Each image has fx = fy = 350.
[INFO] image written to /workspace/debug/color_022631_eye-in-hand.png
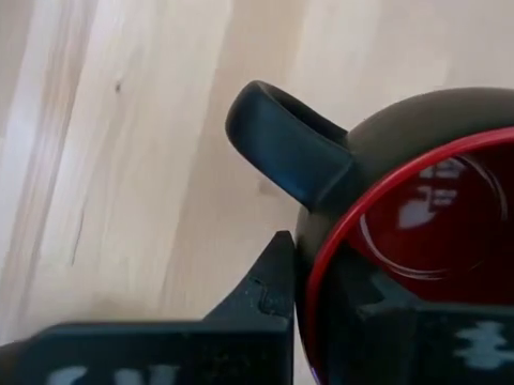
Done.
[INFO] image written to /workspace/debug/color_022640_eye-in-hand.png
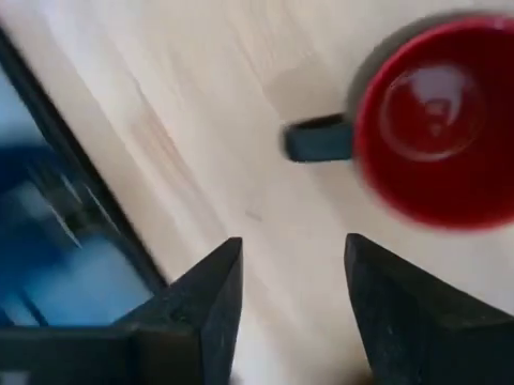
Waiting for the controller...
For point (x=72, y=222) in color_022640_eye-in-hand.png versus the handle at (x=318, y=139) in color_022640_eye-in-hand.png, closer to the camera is the handle at (x=318, y=139) in color_022640_eye-in-hand.png.
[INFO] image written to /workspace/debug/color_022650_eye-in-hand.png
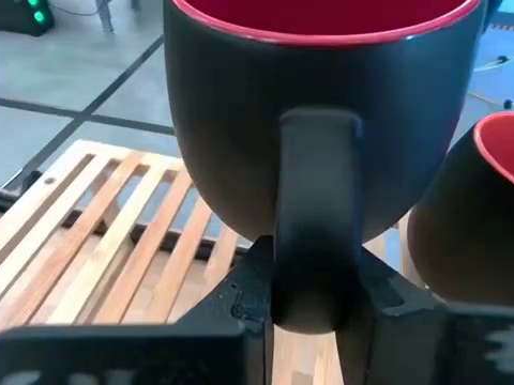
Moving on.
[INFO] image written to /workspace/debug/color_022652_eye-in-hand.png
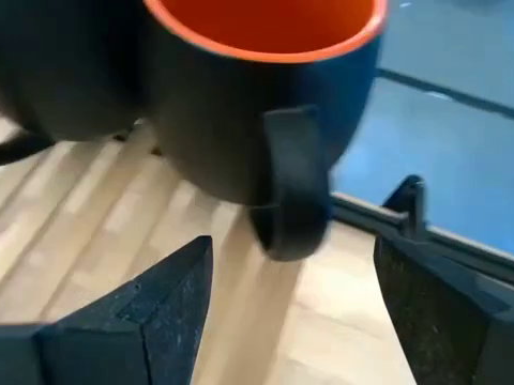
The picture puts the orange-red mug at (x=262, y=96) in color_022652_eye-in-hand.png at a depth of 11.2cm.
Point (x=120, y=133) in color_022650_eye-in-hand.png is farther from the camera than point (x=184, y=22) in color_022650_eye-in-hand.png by 193.9cm.
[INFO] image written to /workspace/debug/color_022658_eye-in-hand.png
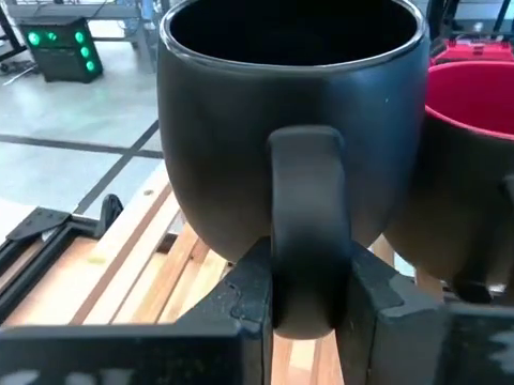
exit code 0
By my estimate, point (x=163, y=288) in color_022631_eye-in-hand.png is 23.2cm from the camera.
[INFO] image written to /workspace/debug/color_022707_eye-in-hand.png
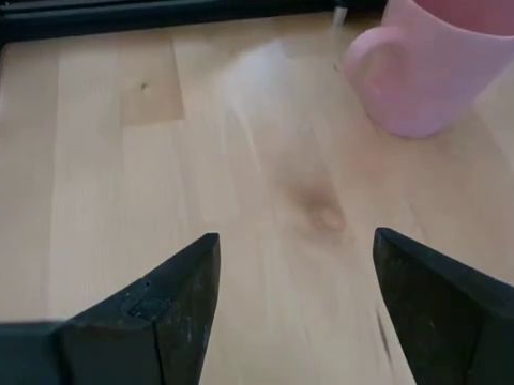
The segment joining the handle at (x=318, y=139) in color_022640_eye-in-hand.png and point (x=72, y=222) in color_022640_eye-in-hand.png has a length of 24.2cm.
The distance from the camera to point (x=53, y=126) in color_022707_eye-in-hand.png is 25.7cm.
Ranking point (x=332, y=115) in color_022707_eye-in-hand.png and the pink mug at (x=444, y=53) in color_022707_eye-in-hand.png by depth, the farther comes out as point (x=332, y=115) in color_022707_eye-in-hand.png.
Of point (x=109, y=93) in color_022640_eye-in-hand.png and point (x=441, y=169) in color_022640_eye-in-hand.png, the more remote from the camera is point (x=109, y=93) in color_022640_eye-in-hand.png.
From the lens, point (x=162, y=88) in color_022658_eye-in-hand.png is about 12.0cm away.
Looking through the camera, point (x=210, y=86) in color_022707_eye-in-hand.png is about 28.4cm away.
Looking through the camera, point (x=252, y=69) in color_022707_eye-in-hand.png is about 29.5cm away.
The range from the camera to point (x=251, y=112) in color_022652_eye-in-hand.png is 11.6cm.
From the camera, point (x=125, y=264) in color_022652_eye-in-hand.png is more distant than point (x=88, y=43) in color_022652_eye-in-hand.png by 3.8cm.
